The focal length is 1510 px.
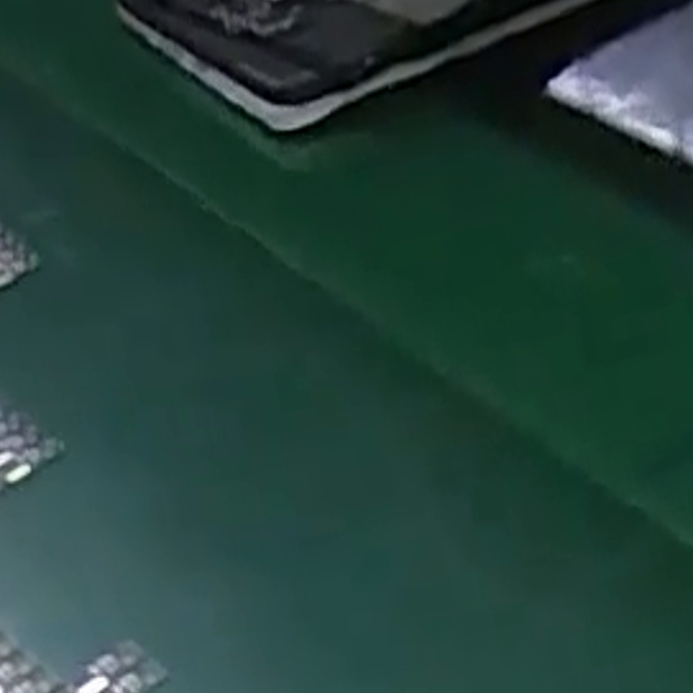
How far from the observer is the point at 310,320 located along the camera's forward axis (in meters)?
0.576

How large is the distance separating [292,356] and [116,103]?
24.4cm

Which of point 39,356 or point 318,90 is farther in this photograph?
point 318,90

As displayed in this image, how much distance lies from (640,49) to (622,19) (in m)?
0.017

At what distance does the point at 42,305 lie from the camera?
578 millimetres

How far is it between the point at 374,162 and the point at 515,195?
0.064 metres

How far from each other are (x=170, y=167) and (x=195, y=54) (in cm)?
5.3

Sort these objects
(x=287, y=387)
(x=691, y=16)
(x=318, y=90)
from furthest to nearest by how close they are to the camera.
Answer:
(x=691, y=16) → (x=318, y=90) → (x=287, y=387)

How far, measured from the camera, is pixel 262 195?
683 millimetres

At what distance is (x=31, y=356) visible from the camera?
0.562 m

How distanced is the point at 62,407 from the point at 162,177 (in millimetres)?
175

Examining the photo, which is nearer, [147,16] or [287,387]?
[287,387]

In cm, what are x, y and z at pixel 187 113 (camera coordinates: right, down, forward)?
(-7.0, -10.4, 70.6)

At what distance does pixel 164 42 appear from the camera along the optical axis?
72.9 cm

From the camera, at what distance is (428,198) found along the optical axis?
66.2 centimetres

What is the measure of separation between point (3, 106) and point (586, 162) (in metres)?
0.298

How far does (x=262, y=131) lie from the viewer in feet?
2.164

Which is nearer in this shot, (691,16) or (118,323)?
(118,323)

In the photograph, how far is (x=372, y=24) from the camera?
67.7 centimetres

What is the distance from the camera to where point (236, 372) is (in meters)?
0.573

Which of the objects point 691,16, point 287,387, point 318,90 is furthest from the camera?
point 691,16

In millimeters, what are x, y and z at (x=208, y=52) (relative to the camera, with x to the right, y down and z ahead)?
(-59, -128, 686)

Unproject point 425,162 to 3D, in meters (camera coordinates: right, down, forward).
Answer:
(0.034, -0.078, 0.652)
